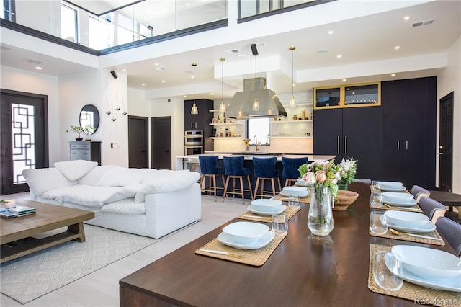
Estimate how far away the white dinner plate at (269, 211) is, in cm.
175.9
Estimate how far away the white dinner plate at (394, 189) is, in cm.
260.7
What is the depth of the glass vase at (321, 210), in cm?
138.9
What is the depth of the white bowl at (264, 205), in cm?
180.9
